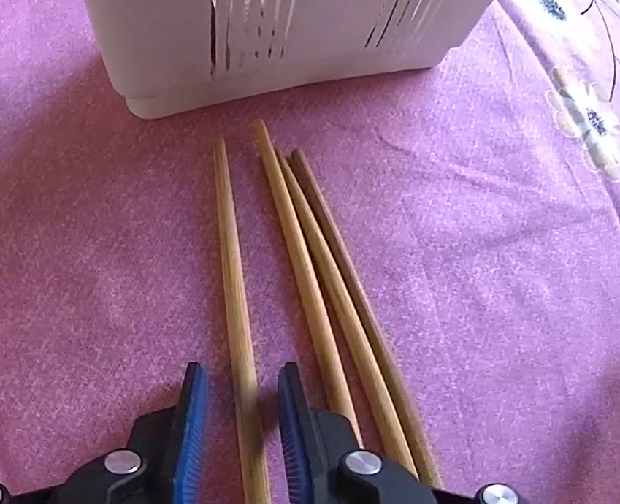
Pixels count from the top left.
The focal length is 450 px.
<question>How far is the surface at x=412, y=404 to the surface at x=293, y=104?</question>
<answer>Approximately 11.0 cm.</answer>
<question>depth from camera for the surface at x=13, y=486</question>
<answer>Approximately 10.2 cm.</answer>
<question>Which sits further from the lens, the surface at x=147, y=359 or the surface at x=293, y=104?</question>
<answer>The surface at x=293, y=104.</answer>
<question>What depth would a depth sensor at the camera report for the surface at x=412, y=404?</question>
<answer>Approximately 13.3 cm.</answer>
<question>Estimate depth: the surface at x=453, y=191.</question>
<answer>Approximately 16.0 cm.</answer>
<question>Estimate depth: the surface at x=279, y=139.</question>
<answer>Approximately 15.2 cm.</answer>
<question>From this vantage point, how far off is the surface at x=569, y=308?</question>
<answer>Approximately 15.8 cm.</answer>
